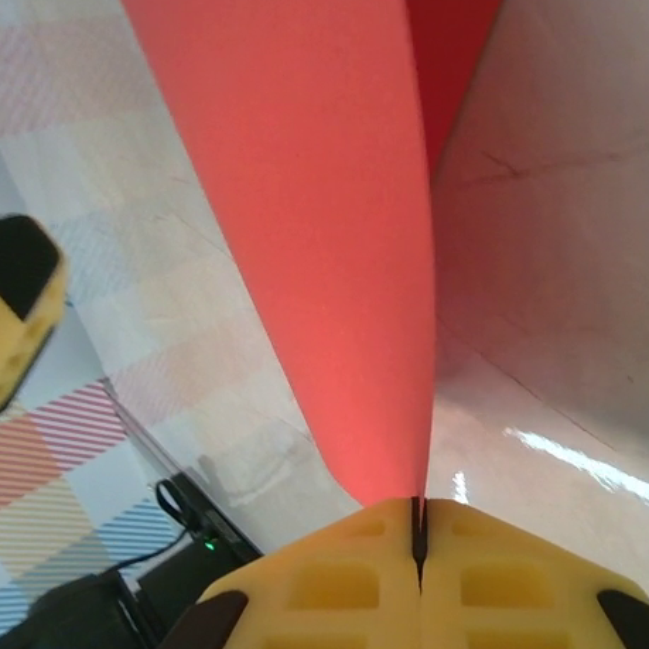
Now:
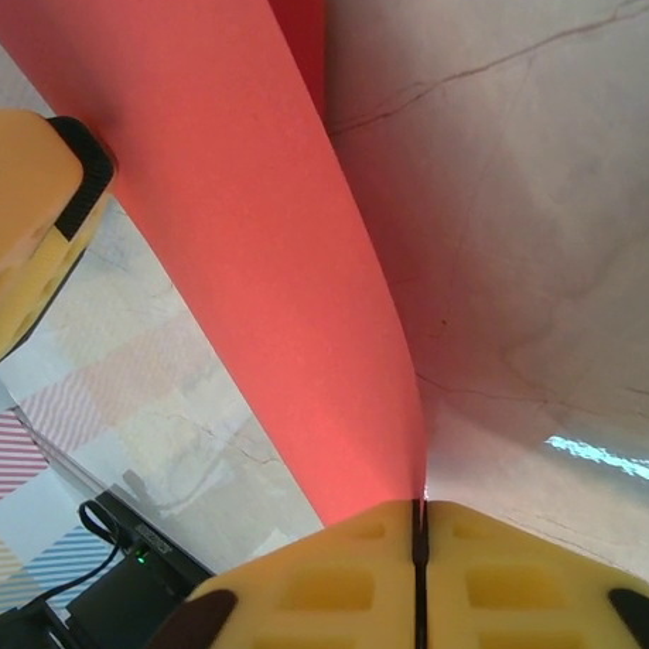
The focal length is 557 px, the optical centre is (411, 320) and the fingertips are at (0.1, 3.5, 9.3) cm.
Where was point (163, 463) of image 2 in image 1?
[237, 450]
